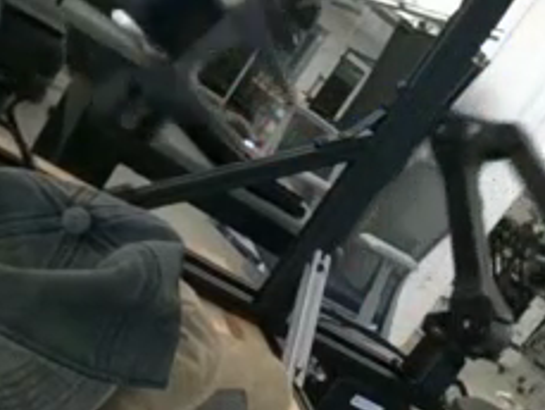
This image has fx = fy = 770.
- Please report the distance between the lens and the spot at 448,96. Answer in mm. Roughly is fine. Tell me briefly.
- The depth is 783 mm.
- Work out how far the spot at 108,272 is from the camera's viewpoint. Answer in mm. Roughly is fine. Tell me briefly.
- Depth: 356 mm.
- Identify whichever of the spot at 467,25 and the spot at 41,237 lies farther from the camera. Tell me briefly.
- I think the spot at 467,25.
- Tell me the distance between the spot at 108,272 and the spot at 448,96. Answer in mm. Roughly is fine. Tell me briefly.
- I get 515 mm.
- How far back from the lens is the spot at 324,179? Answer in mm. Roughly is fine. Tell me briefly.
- 876 mm, roughly.
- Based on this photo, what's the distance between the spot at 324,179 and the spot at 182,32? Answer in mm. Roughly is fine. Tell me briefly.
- Estimated: 363 mm.
